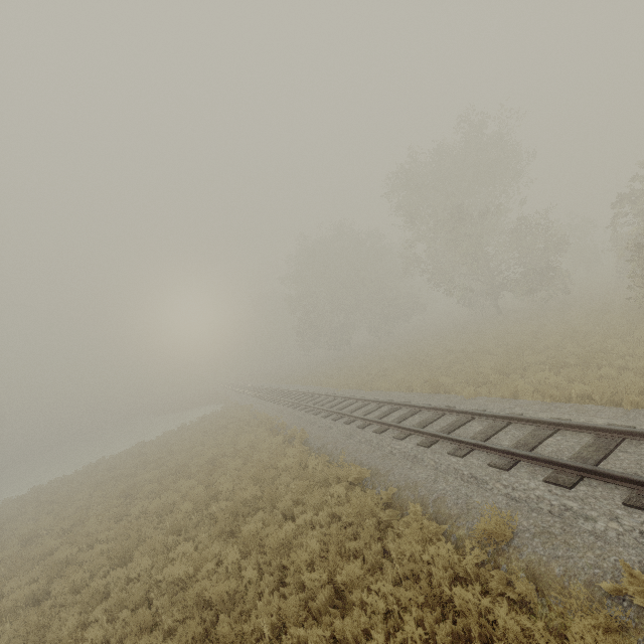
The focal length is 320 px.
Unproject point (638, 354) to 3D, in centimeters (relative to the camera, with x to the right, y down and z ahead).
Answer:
(1087, 112, 1106)

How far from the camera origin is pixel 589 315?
60.5 ft

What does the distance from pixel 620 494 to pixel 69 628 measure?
11.7 meters

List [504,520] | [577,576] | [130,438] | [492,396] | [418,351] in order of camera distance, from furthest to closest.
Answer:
[130,438]
[418,351]
[492,396]
[504,520]
[577,576]

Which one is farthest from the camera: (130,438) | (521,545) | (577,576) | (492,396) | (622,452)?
(130,438)

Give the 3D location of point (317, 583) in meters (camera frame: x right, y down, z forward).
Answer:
(-0.08, 4.87, 6.00)

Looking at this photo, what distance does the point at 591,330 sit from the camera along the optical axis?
1627 cm

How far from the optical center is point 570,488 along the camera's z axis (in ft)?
18.6

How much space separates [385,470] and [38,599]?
1073 cm

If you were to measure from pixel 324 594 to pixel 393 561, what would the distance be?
142 cm

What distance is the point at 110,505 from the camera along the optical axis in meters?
14.3

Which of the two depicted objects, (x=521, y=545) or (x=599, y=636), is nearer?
(x=599, y=636)

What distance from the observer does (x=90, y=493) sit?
18.8m

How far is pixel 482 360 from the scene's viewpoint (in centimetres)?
1670

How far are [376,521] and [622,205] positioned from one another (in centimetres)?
2374

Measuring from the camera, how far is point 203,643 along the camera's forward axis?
5.96 metres

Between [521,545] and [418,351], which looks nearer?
[521,545]

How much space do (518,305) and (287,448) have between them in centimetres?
2832

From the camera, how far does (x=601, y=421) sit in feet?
24.2

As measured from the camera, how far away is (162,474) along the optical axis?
55.2 ft

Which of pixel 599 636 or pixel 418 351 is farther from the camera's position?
pixel 418 351

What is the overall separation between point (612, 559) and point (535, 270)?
24.1m
